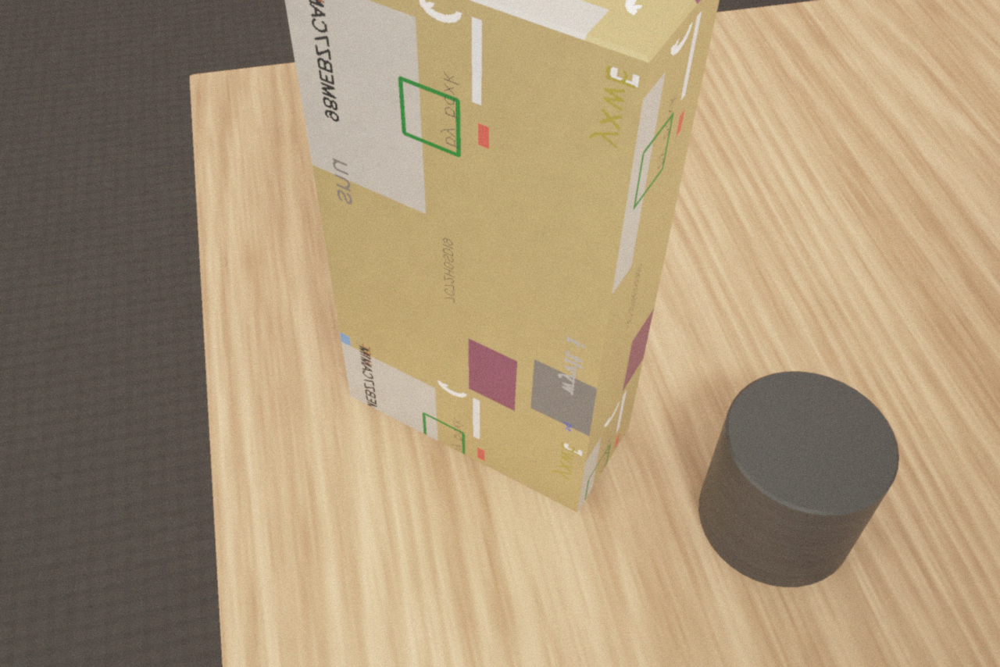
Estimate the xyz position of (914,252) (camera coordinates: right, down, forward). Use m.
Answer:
(0.160, -0.031, 0.386)

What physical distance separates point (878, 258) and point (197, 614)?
896mm

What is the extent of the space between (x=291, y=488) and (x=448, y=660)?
0.075 meters

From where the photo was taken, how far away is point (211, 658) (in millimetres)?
1042

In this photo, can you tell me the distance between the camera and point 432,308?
27.4cm

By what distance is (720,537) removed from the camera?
0.296 m

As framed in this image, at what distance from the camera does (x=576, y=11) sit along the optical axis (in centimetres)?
19.1

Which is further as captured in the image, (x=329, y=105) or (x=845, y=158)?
(x=845, y=158)

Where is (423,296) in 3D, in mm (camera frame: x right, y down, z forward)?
(-21, -10, 273)

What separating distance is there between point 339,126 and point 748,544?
0.162 meters

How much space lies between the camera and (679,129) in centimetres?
22.3

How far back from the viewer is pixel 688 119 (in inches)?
8.94

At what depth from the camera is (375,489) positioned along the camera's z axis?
1.034 ft

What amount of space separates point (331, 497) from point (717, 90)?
0.843 feet

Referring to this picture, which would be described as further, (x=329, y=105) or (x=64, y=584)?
(x=64, y=584)

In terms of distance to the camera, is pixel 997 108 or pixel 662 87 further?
pixel 997 108

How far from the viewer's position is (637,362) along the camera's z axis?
295 millimetres
